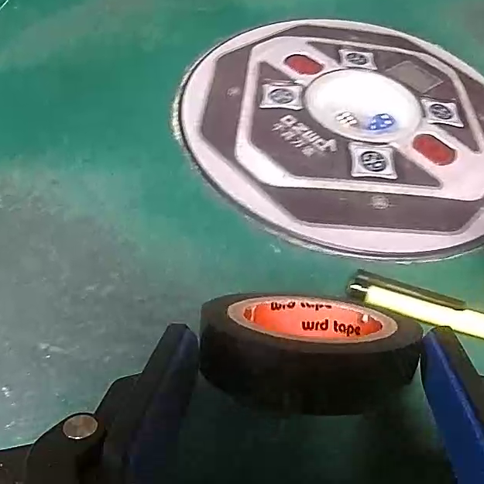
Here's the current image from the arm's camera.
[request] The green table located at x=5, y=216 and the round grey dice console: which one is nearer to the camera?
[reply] The green table
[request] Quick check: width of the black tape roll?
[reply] About 5.5 centimeters
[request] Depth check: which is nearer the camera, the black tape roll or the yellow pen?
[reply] The black tape roll
